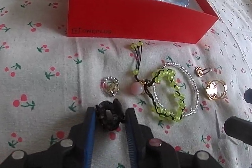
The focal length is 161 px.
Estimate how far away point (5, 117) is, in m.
0.105
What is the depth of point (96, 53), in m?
0.151
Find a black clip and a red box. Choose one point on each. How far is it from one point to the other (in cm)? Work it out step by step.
Black clip: at (109, 117), depth ≈ 11.8 cm
Red box: at (137, 23), depth ≈ 15.7 cm
Gap across the image ≈ 8.8 cm
Depth gap = 15.7 - 11.8 = 3.9 cm
Total distance = √(gap across the image² + depth gap²) = √(8.8² + 3.9²) = 9.6 cm
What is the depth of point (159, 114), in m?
0.134
